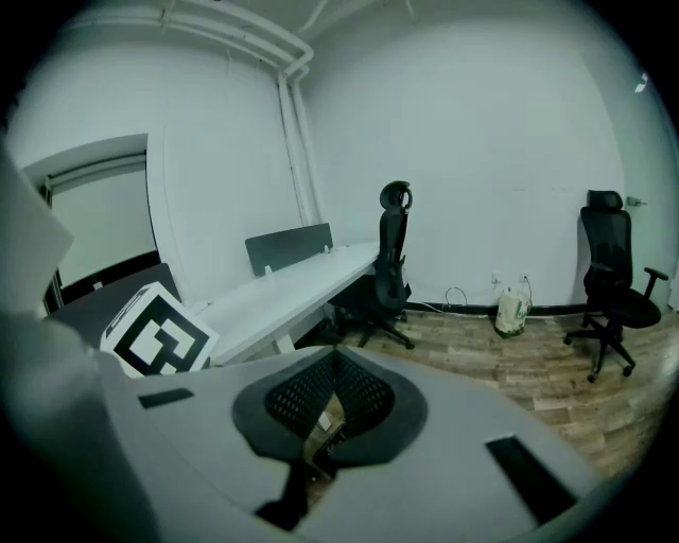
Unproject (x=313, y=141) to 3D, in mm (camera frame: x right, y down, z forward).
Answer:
(-259, -1315, 1410)

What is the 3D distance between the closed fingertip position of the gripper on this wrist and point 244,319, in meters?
0.449

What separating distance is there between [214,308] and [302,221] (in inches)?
39.45

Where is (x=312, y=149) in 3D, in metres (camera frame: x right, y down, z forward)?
(-0.259, -1.188, 1.382)

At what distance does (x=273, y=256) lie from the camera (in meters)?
1.010

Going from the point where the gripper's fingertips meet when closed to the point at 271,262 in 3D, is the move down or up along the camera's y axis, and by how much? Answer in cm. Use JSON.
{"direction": "up", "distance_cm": 8.6}

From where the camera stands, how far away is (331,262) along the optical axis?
37.86 inches

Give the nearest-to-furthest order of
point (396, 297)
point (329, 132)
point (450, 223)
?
point (396, 297)
point (450, 223)
point (329, 132)

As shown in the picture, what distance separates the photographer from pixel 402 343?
115.3 cm

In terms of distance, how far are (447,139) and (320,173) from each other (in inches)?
46.38

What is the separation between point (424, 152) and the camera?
1005 millimetres

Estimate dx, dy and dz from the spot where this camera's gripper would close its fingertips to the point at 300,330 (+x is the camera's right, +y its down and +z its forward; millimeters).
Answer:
(-323, 499, 1228)

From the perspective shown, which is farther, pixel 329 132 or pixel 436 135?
pixel 329 132

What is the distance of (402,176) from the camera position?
116.5cm

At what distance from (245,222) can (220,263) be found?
319mm

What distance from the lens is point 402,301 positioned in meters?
1.010

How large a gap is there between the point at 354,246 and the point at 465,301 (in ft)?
3.718

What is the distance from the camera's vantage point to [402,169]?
3.745ft

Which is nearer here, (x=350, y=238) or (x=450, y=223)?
(x=450, y=223)

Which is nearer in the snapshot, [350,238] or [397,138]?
[397,138]

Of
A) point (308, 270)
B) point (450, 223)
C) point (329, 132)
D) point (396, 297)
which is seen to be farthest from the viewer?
point (329, 132)

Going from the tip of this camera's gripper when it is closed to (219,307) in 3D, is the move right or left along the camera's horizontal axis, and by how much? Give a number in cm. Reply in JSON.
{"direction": "left", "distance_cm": 49.5}

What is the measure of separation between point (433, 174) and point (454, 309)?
1.192 m

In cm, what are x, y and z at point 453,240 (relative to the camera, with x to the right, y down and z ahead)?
(93.3, -22.2, 112.8)

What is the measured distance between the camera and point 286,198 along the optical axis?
1.233 metres

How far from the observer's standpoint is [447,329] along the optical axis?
3.758 ft

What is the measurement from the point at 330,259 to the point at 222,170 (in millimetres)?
927
